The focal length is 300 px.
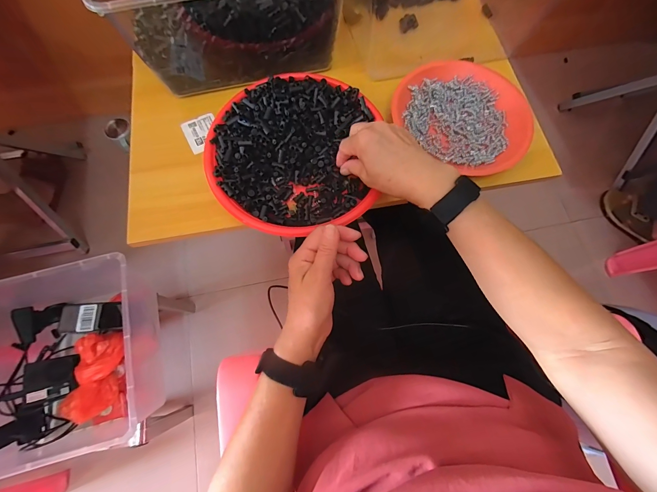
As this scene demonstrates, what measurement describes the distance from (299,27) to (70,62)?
3.051ft

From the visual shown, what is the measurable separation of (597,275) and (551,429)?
0.86m

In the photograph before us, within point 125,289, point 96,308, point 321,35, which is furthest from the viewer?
point 96,308

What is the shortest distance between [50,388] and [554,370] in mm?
770

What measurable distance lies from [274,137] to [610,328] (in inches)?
15.70

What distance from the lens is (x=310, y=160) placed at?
15.66 inches

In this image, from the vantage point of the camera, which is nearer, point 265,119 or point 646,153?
point 265,119

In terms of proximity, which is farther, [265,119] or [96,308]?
[96,308]

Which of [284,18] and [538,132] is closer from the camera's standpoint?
[284,18]

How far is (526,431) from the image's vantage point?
0.932 ft

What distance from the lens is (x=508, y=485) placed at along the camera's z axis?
215 millimetres

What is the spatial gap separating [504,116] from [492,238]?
26.2 centimetres

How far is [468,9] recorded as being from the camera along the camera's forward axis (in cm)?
52.0

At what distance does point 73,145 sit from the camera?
0.95 meters

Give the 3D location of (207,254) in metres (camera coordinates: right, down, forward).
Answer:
(-0.374, 0.026, 0.926)

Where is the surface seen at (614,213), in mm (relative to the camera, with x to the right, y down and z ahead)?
(907, -105, 930)

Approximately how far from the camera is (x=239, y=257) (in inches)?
38.20

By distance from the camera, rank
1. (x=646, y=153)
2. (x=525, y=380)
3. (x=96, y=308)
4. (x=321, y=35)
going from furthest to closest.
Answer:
(x=646, y=153) → (x=96, y=308) → (x=321, y=35) → (x=525, y=380)

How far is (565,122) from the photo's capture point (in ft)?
3.67

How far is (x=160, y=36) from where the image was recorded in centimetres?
38.4

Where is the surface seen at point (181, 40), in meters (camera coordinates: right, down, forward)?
(-0.184, -0.258, 0.373)

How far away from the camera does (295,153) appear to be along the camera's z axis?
389 mm

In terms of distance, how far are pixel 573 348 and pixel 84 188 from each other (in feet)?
4.25
